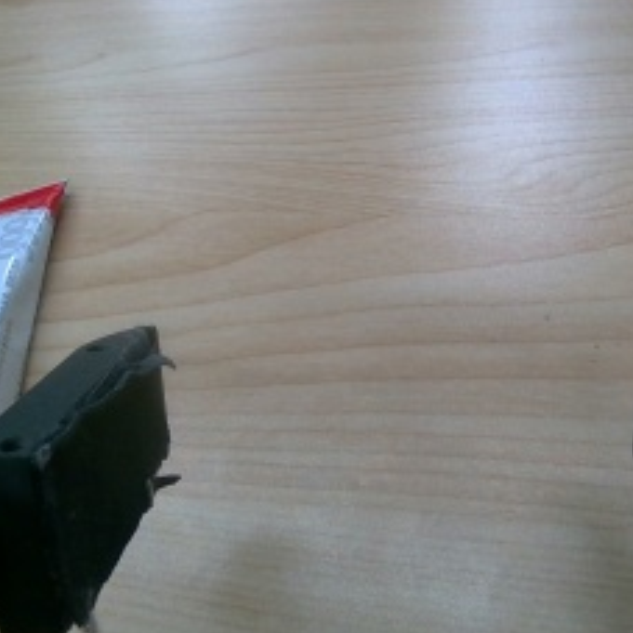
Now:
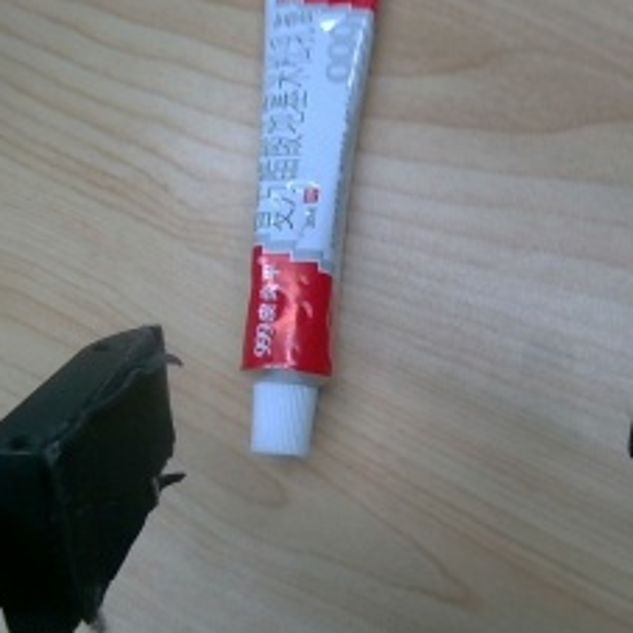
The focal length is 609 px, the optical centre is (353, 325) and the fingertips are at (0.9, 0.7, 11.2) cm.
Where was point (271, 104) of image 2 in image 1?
out of view
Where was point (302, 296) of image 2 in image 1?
out of view
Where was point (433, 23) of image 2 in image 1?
[114, 213]
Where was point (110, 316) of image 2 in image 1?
out of view
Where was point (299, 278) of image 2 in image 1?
out of view
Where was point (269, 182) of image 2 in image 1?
out of view
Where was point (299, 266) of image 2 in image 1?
out of view
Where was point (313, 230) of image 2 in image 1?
out of view
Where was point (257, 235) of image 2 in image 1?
out of view
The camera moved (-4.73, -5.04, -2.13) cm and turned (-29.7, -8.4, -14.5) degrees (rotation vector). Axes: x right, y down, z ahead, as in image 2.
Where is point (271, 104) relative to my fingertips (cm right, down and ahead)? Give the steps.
Match in image 1: out of view, so can't triangulate
Depth ≈ 15.3 cm
Right of the camera = (x - centre x) × depth / focal length = (271 - 353) × 15.3 / 609 = -2.1 cm
Down from the camera = (y - centre y) × depth / focal length = (104 - 325) × 15.3 / 609 = -5.6 cm
From the fingertips = (right, down, depth) - fingertips = (-2.1, -5.6, 15.3) - (0.9, 0.7, 11.2) = (-3.0, -6.3, 4.1) cm
Between the fingers? no
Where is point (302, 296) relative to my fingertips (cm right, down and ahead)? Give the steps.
Match in image 1: out of view, so can't triangulate
Depth ≈ 13.8 cm
Right of the camera = (x - centre x) × depth / focal length = (302 - 353) × 13.8 / 609 = -1.2 cm
Down from the camera = (y - centre y) × depth / focal length = (296 - 325) × 13.8 / 609 = -0.7 cm
From the fingertips = (right, down, depth) - fingertips = (-1.2, -0.7, 13.8) - (0.9, 0.7, 11.2) = (-2.1, -1.4, 2.6) cm
Between the fingers? no
